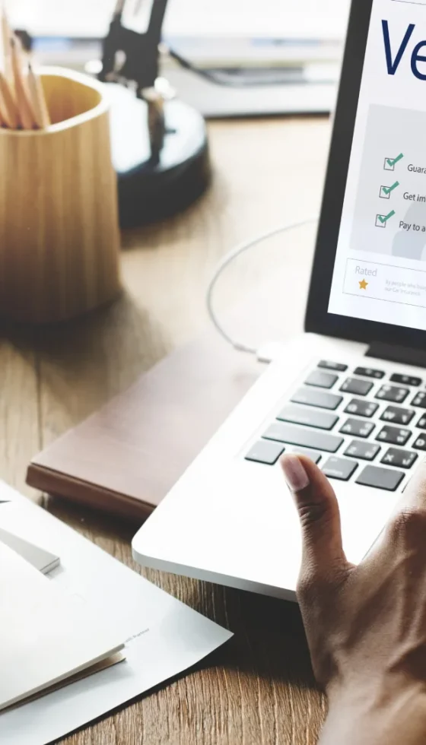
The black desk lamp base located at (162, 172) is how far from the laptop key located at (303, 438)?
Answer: 0.332 m
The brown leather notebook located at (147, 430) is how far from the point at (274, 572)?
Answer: 0.144 m
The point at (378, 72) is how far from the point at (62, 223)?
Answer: 0.226 m
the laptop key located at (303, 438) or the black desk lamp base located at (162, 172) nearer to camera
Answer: the laptop key
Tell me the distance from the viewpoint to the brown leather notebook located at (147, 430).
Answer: 0.739 m
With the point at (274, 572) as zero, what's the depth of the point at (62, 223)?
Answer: 0.194 m
